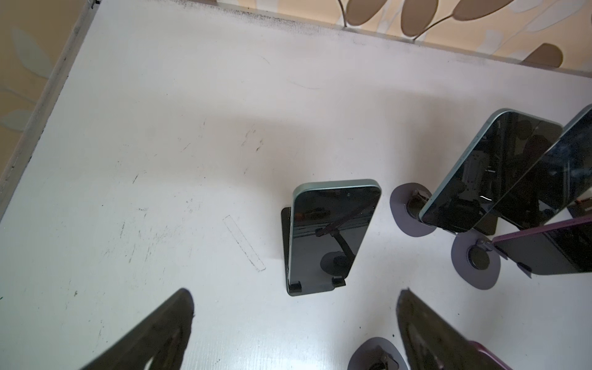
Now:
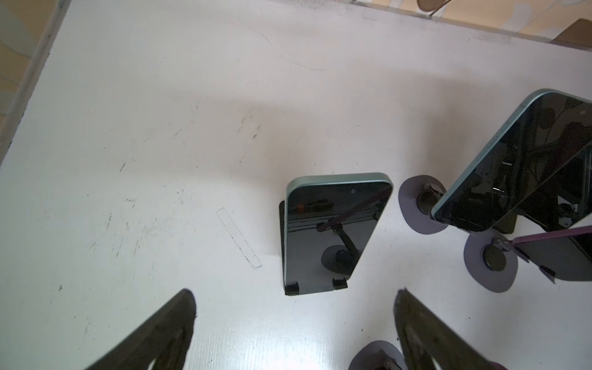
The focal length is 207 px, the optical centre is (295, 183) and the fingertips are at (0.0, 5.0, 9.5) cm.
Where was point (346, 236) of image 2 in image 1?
[343, 240]
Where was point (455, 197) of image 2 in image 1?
[442, 202]
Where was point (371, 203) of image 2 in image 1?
[364, 209]
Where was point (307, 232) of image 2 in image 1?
[306, 238]
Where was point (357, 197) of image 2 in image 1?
[352, 205]
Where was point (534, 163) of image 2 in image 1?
[513, 170]
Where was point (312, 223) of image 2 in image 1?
[311, 230]
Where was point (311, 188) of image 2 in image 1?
[312, 194]
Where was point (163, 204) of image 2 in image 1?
[173, 212]
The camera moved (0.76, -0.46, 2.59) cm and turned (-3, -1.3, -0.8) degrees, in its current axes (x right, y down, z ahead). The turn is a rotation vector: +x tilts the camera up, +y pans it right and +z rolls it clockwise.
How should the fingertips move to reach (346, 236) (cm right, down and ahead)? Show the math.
Same point in image 1: (343, 240)
Lens distortion: small
With the camera's turn undone = (343, 240) rotated by (3, 1.3, 0.8) degrees = (347, 229)
Shift in y = 229 - 236 = -7 px, too small to triangulate
Depth ≈ 17.9 cm
Right of the camera ≈ 4.4 cm
Down from the camera ≈ 4.2 cm
From the fingertips = (right, down, depth) - fingertips = (4.4, 4.2, 17.9) - (0.0, 5.0, 9.5) = (4.4, -0.8, 8.4) cm
Would closing now pinch that exact spot? no
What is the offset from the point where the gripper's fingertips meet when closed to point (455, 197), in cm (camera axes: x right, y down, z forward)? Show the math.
Same point in image 1: (442, 202)
Lens distortion: small
With the camera's turn undone = (442, 202) rotated by (3, 1.3, 0.8) degrees = (448, 193)
Shift in x = 448 - 455 = -7 px, too small to triangulate
Depth ≈ 23.1 cm
Right of the camera ≈ 18.0 cm
Down from the camera ≈ 1.4 cm
From the fingertips = (right, down, depth) - fingertips = (18.0, 1.4, 23.1) - (0.0, 5.0, 9.5) = (18.0, -3.6, 13.6) cm
Would closing now pinch that exact spot? no
